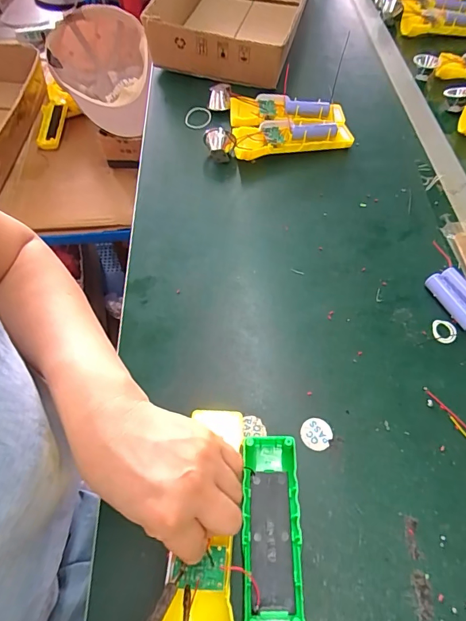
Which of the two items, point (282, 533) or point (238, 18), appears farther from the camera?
point (238, 18)

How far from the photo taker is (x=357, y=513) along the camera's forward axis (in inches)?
12.08

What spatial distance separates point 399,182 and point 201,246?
27.3cm

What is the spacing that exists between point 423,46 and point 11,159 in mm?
829

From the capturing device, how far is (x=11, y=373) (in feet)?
0.790

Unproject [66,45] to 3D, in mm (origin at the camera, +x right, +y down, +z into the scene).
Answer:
(-320, -511, 795)

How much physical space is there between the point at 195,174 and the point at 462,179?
35.4 cm

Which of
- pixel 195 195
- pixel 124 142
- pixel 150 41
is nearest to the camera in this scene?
pixel 195 195

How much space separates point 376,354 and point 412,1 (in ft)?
2.623

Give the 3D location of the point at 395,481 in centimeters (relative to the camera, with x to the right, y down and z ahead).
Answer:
(13.3, 14.0, 31.8)

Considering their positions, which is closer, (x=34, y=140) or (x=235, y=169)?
(x=235, y=169)

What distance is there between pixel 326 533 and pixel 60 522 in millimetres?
192

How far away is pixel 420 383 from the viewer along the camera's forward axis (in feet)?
1.195

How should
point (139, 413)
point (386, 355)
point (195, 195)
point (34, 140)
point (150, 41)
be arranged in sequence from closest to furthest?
point (139, 413), point (386, 355), point (195, 195), point (150, 41), point (34, 140)

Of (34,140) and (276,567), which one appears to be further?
(34,140)

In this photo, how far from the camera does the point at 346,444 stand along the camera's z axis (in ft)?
1.106

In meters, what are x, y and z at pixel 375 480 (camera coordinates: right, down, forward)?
(0.117, 0.139, 0.319)

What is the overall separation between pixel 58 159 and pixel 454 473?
0.844 meters

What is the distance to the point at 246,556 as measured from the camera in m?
0.281

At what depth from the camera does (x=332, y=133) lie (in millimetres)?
537

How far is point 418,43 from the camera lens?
748 mm

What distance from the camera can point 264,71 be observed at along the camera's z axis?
609 millimetres

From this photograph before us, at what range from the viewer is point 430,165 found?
529mm
